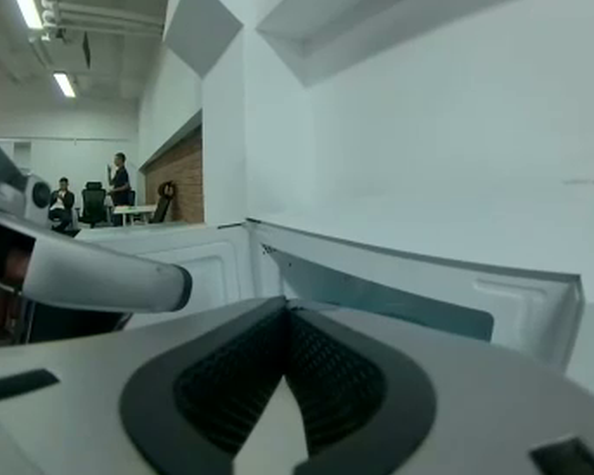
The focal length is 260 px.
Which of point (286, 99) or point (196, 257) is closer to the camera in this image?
point (196, 257)

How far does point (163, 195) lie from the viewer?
87.13 inches

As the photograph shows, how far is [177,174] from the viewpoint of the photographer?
202.4 cm

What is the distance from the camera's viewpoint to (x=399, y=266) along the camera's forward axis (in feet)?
0.602

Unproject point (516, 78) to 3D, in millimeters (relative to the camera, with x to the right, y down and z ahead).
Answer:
(319, -202, 263)

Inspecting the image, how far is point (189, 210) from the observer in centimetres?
180.6

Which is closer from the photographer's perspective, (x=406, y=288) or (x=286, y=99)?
(x=406, y=288)

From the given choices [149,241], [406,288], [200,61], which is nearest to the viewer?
[406,288]

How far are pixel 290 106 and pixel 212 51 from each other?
1.102 ft

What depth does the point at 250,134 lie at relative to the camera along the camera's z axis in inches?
21.94

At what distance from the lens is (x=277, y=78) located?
0.566 meters

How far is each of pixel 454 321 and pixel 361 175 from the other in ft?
1.060

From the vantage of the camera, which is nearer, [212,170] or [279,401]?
[279,401]

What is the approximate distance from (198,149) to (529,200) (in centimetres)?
159.9

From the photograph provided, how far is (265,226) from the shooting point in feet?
1.058

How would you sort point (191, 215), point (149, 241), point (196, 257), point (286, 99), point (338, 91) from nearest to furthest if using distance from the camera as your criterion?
point (149, 241) < point (196, 257) < point (338, 91) < point (286, 99) < point (191, 215)

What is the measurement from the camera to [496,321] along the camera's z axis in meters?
0.137

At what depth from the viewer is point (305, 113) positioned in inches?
24.48

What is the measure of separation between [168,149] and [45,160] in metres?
3.273

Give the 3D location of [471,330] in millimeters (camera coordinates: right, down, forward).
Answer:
(257, 149, 359)

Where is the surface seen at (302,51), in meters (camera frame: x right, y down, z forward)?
(0.018, -0.491, 0.582)

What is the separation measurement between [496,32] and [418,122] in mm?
196

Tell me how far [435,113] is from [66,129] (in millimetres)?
5362
